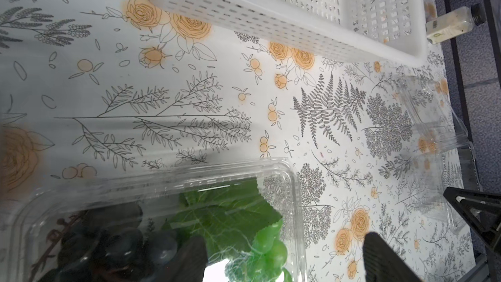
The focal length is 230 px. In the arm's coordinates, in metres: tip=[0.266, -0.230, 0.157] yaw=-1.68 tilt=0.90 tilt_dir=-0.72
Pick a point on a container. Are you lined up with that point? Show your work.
Container: at (207, 201)
Spot straight below the gripper: (209, 212)
Error right in the picture ~ 0.001 m
Error up in the picture ~ 0.006 m
Picture right, in the arm's axes = (cos(yaw), sin(yaw)) = (cos(-1.68), sin(-1.68)) = (-0.109, -0.994)
Picture up, in the arm's axes = (-sin(yaw), cos(yaw)) = (0.994, -0.109)
Move = error right * picture right + error up * picture up = 0.001 * (-0.109, -0.994) + 0.006 * (0.994, -0.109) = (0.006, -0.002) m
New position = tip + move = (0.266, -0.230) + (0.006, -0.002) = (0.272, -0.232) m
Distance to move = sqrt(0.006**2 + (-0.002)**2) = 0.006 m
Lined up (within 0.02 m)? 0.006 < 0.02, so yes
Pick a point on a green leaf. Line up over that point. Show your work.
Green leaf: at (227, 211)
Spot straight below the gripper: (209, 212)
Error right in the picture ~ 0.013 m
Error up in the picture ~ -0.001 m
Picture right, in the arm's axes = (cos(yaw), sin(yaw)) = (cos(-1.68), sin(-1.68)) = (-0.109, -0.994)
Picture up, in the arm's axes = (-sin(yaw), cos(yaw)) = (0.994, -0.109)
Move = error right * picture right + error up * picture up = 0.013 * (-0.109, -0.994) + (-0.001) * (0.994, -0.109) = (-0.002, -0.013) m
New position = tip + move = (0.266, -0.230) + (-0.002, -0.013) = (0.264, -0.243) m
Distance to move = sqrt((-0.002)**2 + (-0.013)**2) = 0.013 m
Lined up before the move (within 0.02 m)? 0.013 < 0.02, so yes
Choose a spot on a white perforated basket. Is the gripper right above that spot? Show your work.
White perforated basket: at (351, 15)
Spot straight below the gripper: (209, 212)
Error right in the picture ~ 0.217 m
Error up in the picture ~ 0.251 m
Picture right, in the arm's axes = (cos(yaw), sin(yaw)) = (cos(-1.68), sin(-1.68)) = (-0.109, -0.994)
Picture up, in the arm's axes = (-sin(yaw), cos(yaw)) = (0.994, -0.109)
Move = error right * picture right + error up * picture up = 0.217 * (-0.109, -0.994) + 0.251 * (0.994, -0.109) = (0.226, -0.243) m
New position = tip + move = (0.266, -0.230) + (0.226, -0.243) = (0.492, -0.473) m
Distance to move = sqrt(0.226**2 + (-0.243)**2) = 0.332 m
Lined up (within 0.02 m)? 0.332 >= 0.02, so no
